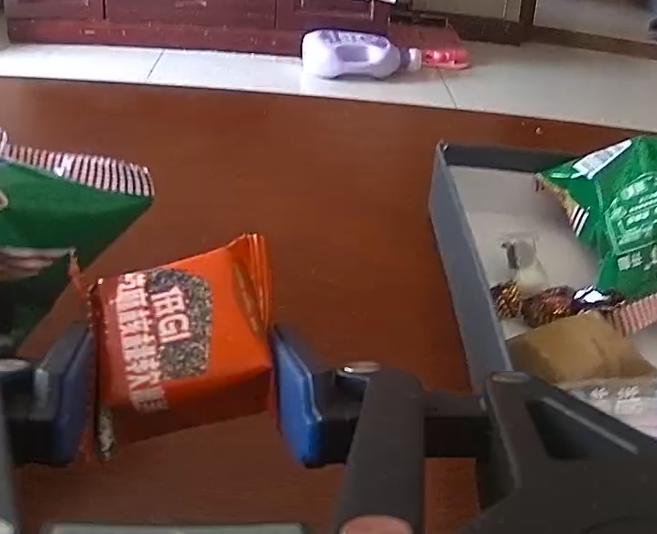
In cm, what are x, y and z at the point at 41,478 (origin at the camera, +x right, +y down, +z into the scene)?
(-10.1, 8.2, 22.8)

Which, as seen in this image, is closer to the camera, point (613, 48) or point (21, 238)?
point (21, 238)

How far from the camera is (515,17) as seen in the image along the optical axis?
89.88 inches

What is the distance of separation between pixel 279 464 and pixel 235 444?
0.02 metres

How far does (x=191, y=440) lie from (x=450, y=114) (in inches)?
14.34

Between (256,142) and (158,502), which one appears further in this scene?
(256,142)

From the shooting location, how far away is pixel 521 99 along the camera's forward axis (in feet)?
6.12

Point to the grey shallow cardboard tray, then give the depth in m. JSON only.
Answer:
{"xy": [452, 231], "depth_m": 0.338}

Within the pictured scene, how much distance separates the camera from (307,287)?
336 mm

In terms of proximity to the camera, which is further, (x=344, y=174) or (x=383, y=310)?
(x=344, y=174)

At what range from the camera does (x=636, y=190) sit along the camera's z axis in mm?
316

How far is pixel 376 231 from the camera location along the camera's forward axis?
384mm

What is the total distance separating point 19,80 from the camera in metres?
0.51

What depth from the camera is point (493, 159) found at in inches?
15.15

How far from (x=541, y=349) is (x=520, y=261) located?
0.07m

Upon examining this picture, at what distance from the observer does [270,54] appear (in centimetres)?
193.9

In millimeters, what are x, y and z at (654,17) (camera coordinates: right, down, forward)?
(1773, -1198, 3105)

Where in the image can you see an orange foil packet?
(178,332)

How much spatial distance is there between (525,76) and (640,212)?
1880 millimetres
